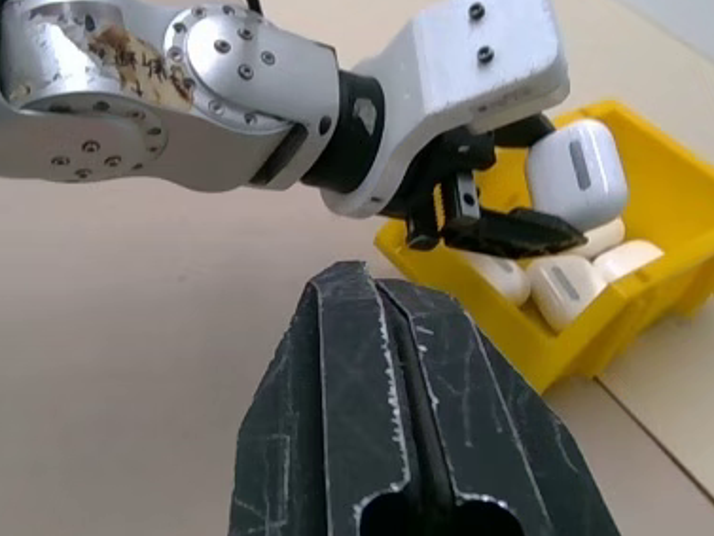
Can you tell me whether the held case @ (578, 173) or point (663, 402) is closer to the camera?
held case @ (578, 173)
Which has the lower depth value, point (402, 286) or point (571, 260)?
point (402, 286)
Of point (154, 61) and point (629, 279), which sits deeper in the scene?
point (629, 279)
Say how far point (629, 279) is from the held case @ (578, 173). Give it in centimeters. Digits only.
5.3
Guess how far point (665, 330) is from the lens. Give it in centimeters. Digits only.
41.8
